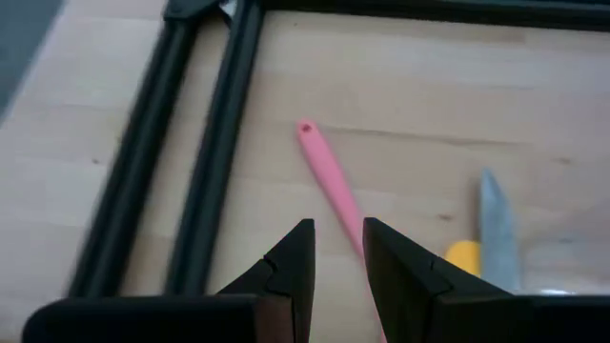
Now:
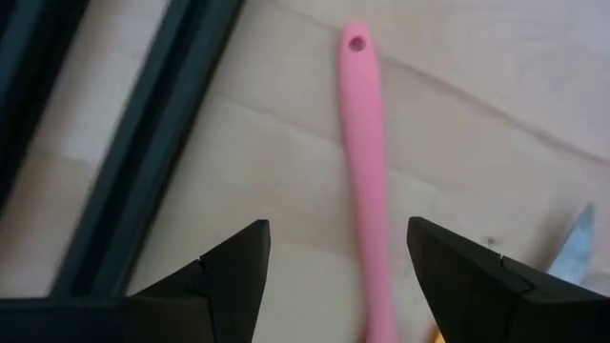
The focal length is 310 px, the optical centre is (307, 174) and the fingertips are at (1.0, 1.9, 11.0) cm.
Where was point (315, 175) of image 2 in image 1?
[309, 207]
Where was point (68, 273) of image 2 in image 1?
[170, 283]
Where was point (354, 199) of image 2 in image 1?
[338, 215]
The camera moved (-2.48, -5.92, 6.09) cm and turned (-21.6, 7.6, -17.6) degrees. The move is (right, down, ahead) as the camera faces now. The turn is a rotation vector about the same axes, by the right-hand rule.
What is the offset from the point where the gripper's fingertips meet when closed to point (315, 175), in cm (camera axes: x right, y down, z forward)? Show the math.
Match in image 1: (309, 207)
Lens distortion: small
With the camera's turn undone = (309, 207) rotated by (21.6, -7.6, 17.6) degrees = (275, 82)
Shift in y = 82 − 175 = -93 px
Pixels from centre = 82 − 174 = -92 px
Depth = (focal length × move down − pixels from centre × move ahead) ÷ shift = (310 × (-5.92) − (-92) × 6.09) ÷ (-93) = (-1835.2 − (-560.28)) ÷ (-93) = -1274.92 ÷ (-93) = 13.7 cm
Right of the camera = (x − centre x) × depth ÷ focal length = (315 − 307) × 13.7 ÷ 310 = 0.4 cm
Down from the camera = (y − centre y) × depth ÷ focal length = (175 − 174) × 13.7 ÷ 310 = 0.0 cm
From the fingertips = (right, down, depth) − fingertips = (0.4, 0.0, 13.7) − (1.0, 1.9, 11.0) = (-0.6, -1.9, 2.7) cm
Is that point where the fingertips would close? no
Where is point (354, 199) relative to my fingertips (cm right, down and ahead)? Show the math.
Match in image 1: (338, 215)
Lens distortion: small
With the camera's turn undone = (338, 215) rotated by (21.6, -7.6, 17.6) degrees = (301, 99)
Shift in y = 99 − 199 = -100 px
Pixels from centre = 99 − 174 = -75 px
Depth = (focal length × move down − pixels from centre × move ahead) ÷ shift = (310 × (-5.92) − (-75) × 6.09) ÷ (-100) = (-1835.2 − (-456.75)) ÷ (-100) = -1378.45 ÷ (-100) = 13.8 cm
Right of the camera = (x − centre x) × depth ÷ focal length = (354 − 307) × 13.8 ÷ 310 = 2.1 cm
Down from the camera = (y − centre y) × depth ÷ focal length = (199 − 174) × 13.8 ÷ 310 = 1.1 cm
From the fingertips = (right, down, depth) − fingertips = (2.1, 1.1, 13.8) − (1.0, 1.9, 11.0) = (1.1, -0.8, 2.8) cm
Is that point where the fingertips would close? no
